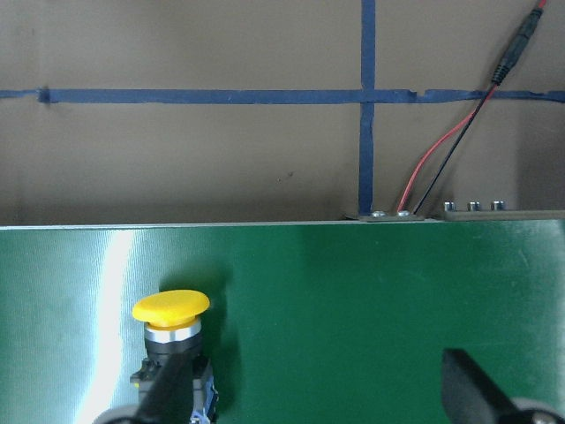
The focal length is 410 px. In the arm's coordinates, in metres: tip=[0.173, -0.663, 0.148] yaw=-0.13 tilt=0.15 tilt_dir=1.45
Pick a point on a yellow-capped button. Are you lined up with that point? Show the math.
Yellow-capped button: pixel (175, 308)
Spot straight below the gripper: (306, 318)
Error right in the picture ≈ -0.069 m
Error up in the picture ≈ 0.010 m
Picture right, in the arm's axes = (cos(yaw), sin(yaw)) = (cos(-0.13), sin(-0.13)) = (0.992, -0.130)
Picture up, in the arm's axes = (-sin(yaw), cos(yaw)) = (0.130, 0.992)
Move = error right × picture right + error up × picture up = -0.069 × (0.992, -0.130) + 0.010 × (0.130, 0.992) = (-0.067, 0.019) m
New position = tip + move = (0.173, -0.663) + (-0.067, 0.019) = (0.106, -0.644) m
Distance to move = √((-0.067)² + 0.019²) = 0.070 m
Lined up (within 0.02 m)? 0.070 ≥ 0.02, so no
